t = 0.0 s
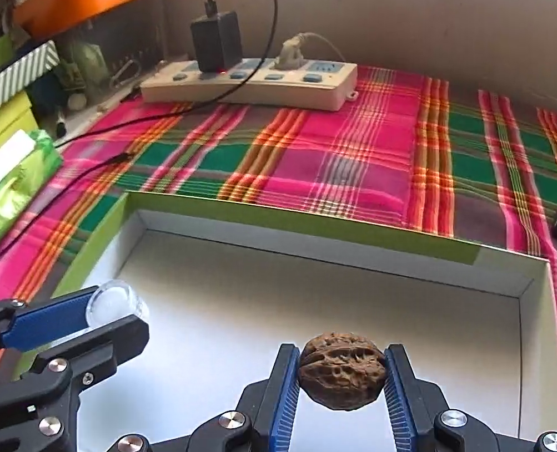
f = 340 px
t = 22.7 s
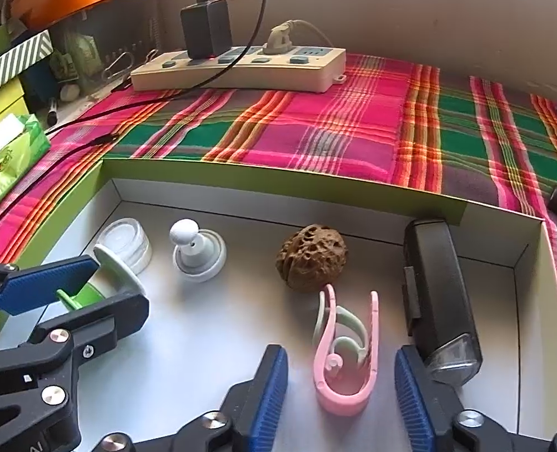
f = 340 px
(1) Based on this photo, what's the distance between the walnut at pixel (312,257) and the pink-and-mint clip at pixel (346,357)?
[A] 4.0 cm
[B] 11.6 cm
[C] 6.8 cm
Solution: A
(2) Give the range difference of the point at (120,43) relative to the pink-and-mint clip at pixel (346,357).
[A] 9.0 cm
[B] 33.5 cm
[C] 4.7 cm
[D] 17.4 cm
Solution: B
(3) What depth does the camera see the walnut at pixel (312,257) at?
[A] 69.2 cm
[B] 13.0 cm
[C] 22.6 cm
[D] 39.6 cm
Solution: B
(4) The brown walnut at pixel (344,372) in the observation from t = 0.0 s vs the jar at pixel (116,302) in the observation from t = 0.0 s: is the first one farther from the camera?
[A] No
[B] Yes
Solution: A
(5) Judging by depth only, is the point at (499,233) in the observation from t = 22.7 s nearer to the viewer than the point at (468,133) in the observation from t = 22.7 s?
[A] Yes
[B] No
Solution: A
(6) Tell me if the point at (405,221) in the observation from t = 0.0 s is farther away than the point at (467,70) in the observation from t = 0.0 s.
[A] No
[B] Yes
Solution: A
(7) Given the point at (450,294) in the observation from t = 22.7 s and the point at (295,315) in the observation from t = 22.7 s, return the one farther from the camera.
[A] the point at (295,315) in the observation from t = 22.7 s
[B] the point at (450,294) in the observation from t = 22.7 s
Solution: A
